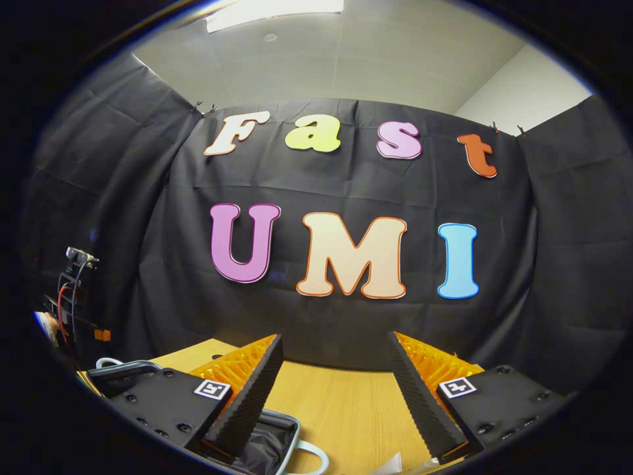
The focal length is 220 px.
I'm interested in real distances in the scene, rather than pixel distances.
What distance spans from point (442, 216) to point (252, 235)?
0.724 metres

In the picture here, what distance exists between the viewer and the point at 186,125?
0.899 meters

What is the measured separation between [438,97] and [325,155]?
215.9 centimetres

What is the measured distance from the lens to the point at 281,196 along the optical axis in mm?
777

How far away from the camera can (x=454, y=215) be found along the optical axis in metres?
0.700

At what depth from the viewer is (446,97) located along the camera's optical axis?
1.571 metres

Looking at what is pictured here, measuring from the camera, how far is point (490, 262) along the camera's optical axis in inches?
24.57

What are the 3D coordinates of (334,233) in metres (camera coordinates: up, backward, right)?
(0.017, -0.727, 0.062)

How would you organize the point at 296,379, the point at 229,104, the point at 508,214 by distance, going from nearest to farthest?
the point at 296,379 < the point at 508,214 < the point at 229,104

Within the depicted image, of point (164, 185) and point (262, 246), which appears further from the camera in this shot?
point (164, 185)

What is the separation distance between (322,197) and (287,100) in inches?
29.73

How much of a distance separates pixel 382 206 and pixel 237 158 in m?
0.669

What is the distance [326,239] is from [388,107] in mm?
849

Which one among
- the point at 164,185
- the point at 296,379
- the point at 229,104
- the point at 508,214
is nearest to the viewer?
the point at 296,379

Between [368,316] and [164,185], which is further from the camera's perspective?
[164,185]

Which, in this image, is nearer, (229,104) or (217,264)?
(217,264)

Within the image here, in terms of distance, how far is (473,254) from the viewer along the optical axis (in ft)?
2.131

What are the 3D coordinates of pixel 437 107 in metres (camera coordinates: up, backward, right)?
(1.844, -1.814, 1.424)

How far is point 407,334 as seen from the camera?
2.049 feet

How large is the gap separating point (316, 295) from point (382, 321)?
9.91 inches

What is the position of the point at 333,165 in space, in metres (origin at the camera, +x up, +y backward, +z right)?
(0.326, -0.805, 0.065)

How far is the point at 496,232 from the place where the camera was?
64.3cm

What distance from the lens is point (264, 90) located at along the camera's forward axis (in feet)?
6.529
